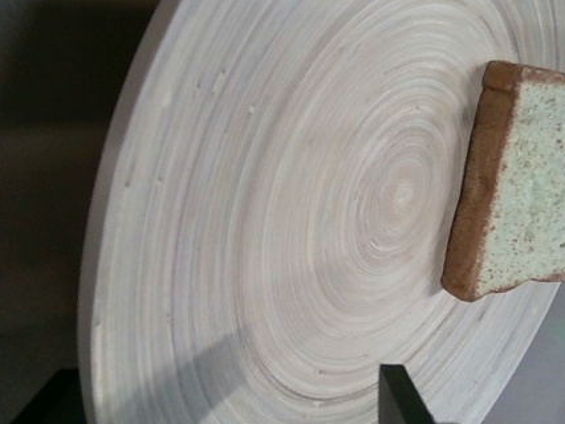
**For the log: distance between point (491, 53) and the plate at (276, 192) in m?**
0.13

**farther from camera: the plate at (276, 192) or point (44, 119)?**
plate at (276, 192)

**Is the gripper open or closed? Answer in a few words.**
It is open.

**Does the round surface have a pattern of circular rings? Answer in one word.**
Yes

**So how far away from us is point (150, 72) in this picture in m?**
0.10

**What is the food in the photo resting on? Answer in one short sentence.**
The slice of bread is on a round, whitish plate.

